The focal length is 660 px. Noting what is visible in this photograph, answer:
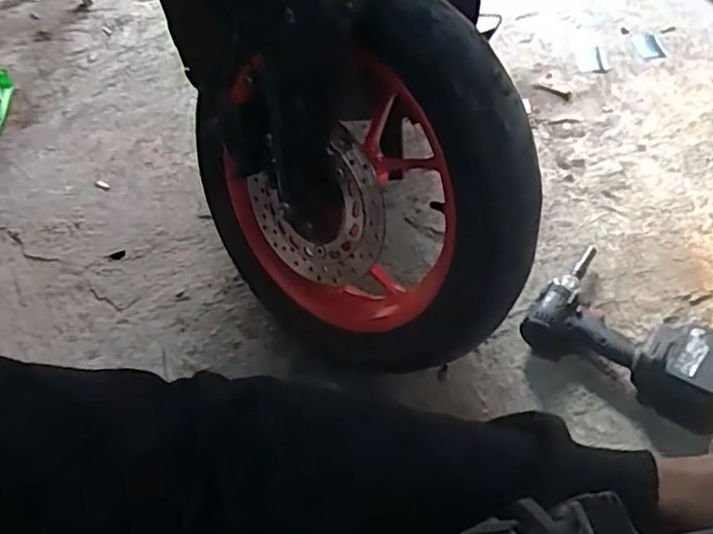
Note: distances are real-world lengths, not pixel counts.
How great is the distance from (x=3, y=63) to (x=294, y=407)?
148.2cm

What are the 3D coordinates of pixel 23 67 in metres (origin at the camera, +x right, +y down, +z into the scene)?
(-0.745, -0.446, 1.483)

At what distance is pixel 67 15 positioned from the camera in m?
1.62

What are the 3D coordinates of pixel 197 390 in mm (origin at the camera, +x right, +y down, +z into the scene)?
(-85, 66, 355)

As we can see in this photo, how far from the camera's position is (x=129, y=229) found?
1.15m

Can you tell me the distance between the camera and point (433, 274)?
0.79 meters

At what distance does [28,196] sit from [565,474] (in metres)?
1.17

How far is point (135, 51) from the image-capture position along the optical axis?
4.929ft

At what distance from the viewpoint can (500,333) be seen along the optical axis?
0.97 m

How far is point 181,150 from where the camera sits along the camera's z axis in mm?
1297

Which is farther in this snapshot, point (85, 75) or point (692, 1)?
point (692, 1)

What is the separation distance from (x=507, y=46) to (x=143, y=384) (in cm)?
141.3

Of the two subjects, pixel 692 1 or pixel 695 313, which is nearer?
pixel 695 313

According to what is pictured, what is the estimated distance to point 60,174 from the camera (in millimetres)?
1266

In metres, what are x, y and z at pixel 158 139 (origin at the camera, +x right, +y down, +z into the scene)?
(-0.399, -0.257, 1.330)

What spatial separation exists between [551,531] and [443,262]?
51.5cm

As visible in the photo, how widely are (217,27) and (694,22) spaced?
1265 millimetres

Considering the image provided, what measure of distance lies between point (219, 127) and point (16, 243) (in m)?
0.56

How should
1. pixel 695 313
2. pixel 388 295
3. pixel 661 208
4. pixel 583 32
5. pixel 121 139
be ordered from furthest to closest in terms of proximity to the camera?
pixel 583 32, pixel 121 139, pixel 661 208, pixel 695 313, pixel 388 295

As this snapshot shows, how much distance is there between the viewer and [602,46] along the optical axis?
4.867ft

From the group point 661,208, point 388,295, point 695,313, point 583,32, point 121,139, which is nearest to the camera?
point 388,295

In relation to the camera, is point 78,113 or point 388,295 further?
point 78,113

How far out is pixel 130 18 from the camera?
160.9 cm
